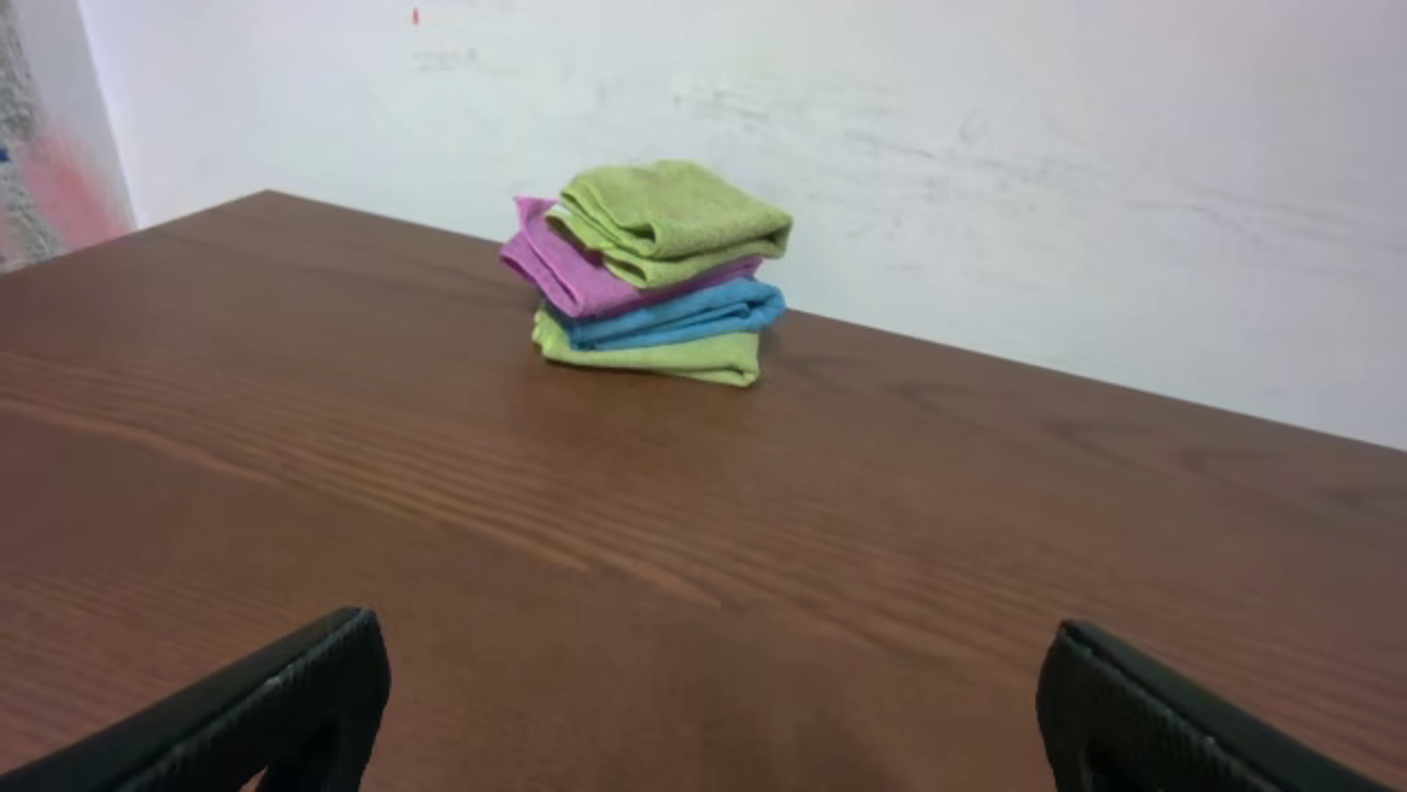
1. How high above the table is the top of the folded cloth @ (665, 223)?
Its top is 111 mm up.
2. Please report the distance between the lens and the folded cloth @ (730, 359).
I'd say 487 mm.
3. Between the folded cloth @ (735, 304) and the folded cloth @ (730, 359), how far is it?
Estimated: 40 mm.
